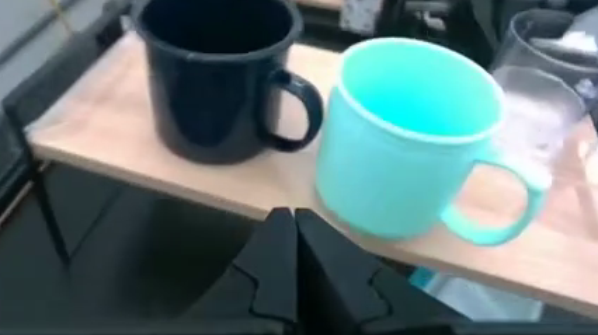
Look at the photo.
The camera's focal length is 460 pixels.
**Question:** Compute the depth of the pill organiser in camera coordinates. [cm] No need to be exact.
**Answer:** I don't see a pill organiser.

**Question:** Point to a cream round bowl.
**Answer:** This image doesn't seem to have a cream round bowl in it.

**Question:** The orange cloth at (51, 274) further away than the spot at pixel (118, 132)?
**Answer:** I'd need a view that shows the orange cloth, and this one doesn't.

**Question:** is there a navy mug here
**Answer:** yes

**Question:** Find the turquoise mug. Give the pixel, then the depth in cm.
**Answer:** (410, 135), 22 cm

